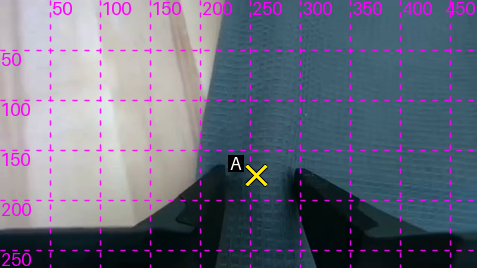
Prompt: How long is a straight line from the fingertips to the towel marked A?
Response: ~0.4cm

